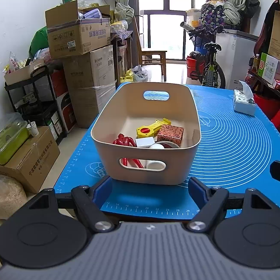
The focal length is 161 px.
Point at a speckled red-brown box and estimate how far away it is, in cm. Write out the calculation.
Position in the image: (170, 133)
Edges: (158, 131), (182, 137)
Size in the image = √((182 − 158)² + (137 − 131)²) = 25 px
Actual size ≈ 6.1 cm
Distance = focal length × actual size ÷ size in the image = 161 × 6.1 ÷ 25 = 39.3 cm
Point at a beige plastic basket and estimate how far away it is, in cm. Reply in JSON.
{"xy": [128, 107], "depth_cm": 50.4}
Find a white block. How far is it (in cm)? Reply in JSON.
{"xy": [144, 142], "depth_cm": 39.3}
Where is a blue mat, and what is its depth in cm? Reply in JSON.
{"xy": [232, 147], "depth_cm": 41.7}
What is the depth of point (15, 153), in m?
0.693
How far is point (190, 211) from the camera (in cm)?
27.7
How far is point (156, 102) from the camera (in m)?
0.503
